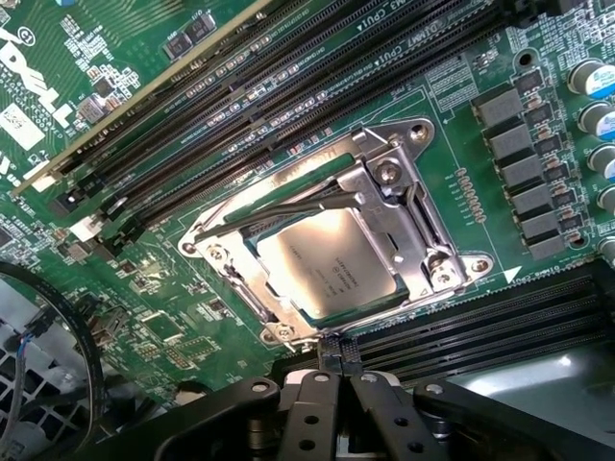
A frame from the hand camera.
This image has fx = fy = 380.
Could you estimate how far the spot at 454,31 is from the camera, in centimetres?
9.4 cm from the camera.
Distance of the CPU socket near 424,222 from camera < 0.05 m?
No
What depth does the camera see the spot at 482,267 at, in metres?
Roughly 0.137 m.
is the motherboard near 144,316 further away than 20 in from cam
No
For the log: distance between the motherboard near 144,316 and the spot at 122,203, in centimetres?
Approximately 6.5 cm.
